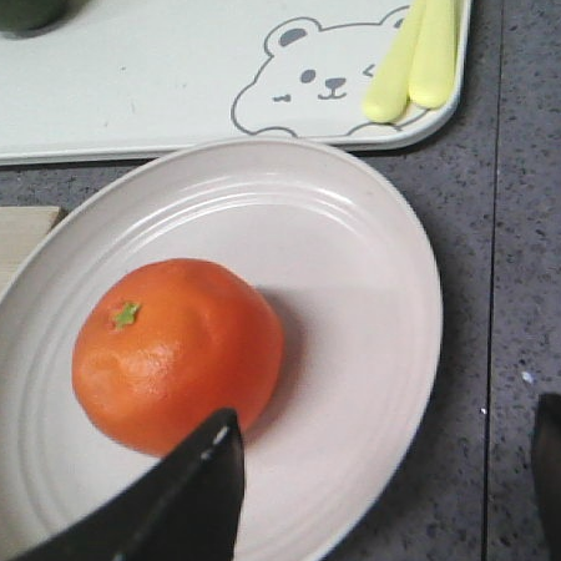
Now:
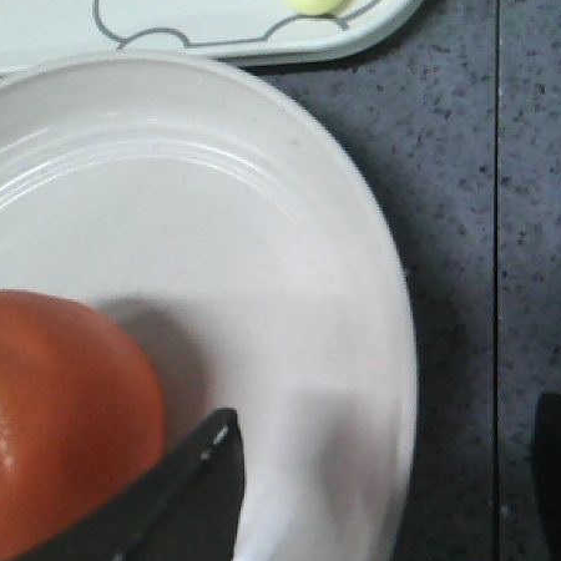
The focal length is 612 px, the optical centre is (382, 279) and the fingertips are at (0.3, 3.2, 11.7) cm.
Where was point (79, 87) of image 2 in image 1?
[229, 158]
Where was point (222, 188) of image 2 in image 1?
[317, 222]
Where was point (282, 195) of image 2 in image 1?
[358, 226]
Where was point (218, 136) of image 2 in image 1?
[317, 190]
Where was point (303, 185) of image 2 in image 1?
[373, 218]
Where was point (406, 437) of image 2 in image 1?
[431, 364]
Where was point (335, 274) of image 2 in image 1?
[391, 276]
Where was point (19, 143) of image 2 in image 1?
[184, 191]
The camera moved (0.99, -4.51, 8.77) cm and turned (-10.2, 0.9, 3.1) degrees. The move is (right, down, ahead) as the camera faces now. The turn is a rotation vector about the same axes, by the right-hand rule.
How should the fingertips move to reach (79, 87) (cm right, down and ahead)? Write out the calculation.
In image 1: (229, 158)
Lens distortion: small
With the camera's turn undone = (229, 158) rotated by (10.2, -0.9, -3.1) degrees = (201, 48)
Parallax in x = 201 - 79 = 122 px
Pixels from centre = 201 - 382 = -181 px
Depth = (focal length * move right - pixels from centre * move ahead) / parallax = (612 * 0.99 - (-181) * 8.77) / 122 = (605.88 - (-1587.37)) / 122 = 2193.25 / 122 = 18.0 cm
Right of the camera = (x - centre x) * depth / focal length = (79 - 382) * 18.0 / 612 = -8.9 cm
Down from the camera = (y - centre y) * depth / focal length = (87 - 279) * 18.0 / 612 = -5.6 cm
From the fingertips = (right, down, depth) - fingertips = (-8.9, -5.6, 18.0) - (0.3, 3.2, 11.7) = (-9.2, -8.8, 6.3) cm
Between the fingers? no
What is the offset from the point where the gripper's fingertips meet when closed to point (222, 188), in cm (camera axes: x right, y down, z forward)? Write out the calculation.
In image 1: (317, 222)
Lens distortion: small
With the camera's turn undone = (317, 222) rotated by (10.2, -0.9, -3.1) degrees = (299, 113)
Parallax in x = 299 - 222 = 77 px
Pixels from centre = 299 - 382 = -83 px
Depth = (focal length * move right - pixels from centre * move ahead) / parallax = (612 * 0.99 - (-83) * 8.77) / 77 = (605.88 - (-727.91)) / 77 = 1333.79 / 77 = 17.3 cm
Right of the camera = (x - centre x) * depth / focal length = (222 - 382) * 17.3 / 612 = -4.5 cm
Down from the camera = (y - centre y) * depth / focal length = (188 - 279) * 17.3 / 612 = -2.6 cm
From the fingertips = (right, down, depth) - fingertips = (-4.5, -2.6, 17.3) - (0.3, 3.2, 11.7) = (-4.8, -5.8, 5.6) cm
Between the fingers? no
